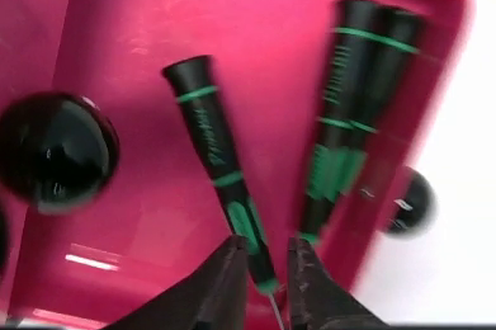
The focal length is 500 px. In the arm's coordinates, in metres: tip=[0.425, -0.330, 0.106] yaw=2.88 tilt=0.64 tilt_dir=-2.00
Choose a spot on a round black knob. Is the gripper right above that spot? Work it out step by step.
Round black knob: pixel (53, 149)
Going straight down, the gripper lands at: (255, 195)
Offset right in the picture ≈ -0.053 m
Offset up in the picture ≈ 0.035 m
Picture right, in the arm's axes = (cos(yaw), sin(yaw)) = (cos(2.88), sin(2.88)) = (-0.966, 0.259)
Picture up, in the arm's axes = (-sin(yaw), cos(yaw)) = (-0.259, -0.966)
Move = offset right × picture right + offset up × picture up = -0.053 × (-0.966, 0.259) + 0.035 × (-0.259, -0.966) = (0.042, -0.048) m
Target = tip + move = (0.425, -0.330) + (0.042, -0.048) = (0.467, -0.378) m
Distance to move = √(0.042² + (-0.048)²) = 0.064 m
Lined up (within 0.02 m)? 0.064 ≥ 0.02, so no
